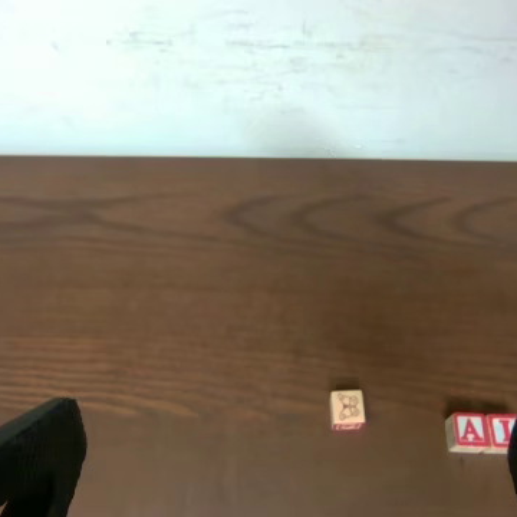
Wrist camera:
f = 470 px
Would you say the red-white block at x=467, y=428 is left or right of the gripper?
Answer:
right
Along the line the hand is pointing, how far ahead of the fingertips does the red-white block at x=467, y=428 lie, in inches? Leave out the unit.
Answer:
9.7
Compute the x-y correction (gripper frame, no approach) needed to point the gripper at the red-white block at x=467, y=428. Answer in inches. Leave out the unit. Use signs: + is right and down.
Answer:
(6.3, 10.2)
